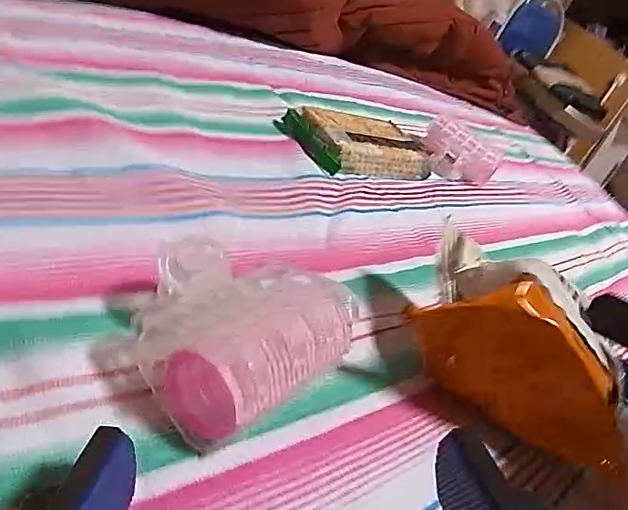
**Which one is more in the foreground, the spot at pixel (436, 81) or the spot at pixel (97, 380)?**
the spot at pixel (97, 380)

**What is the range offset of the spot at pixel (516, 182) behind the spot at pixel (267, 468)?**
14.4 inches

**distance camera the spot at pixel (315, 470)**
6.2 inches

**What's the depth of the spot at pixel (509, 43) in this frame?**
74.5 inches

**What depth would a depth sensor at the camera report for the spot at pixel (217, 507)?**
5.2 inches

